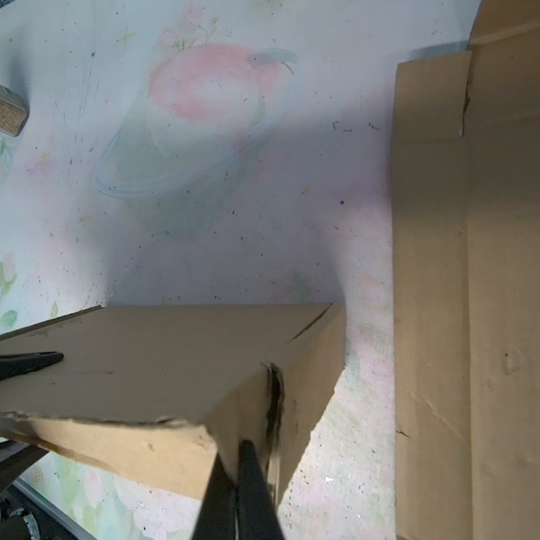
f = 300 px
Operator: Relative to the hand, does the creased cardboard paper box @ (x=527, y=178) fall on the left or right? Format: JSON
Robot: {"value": "right"}
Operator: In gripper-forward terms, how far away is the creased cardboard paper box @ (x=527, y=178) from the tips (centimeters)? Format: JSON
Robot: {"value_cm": 14.6}
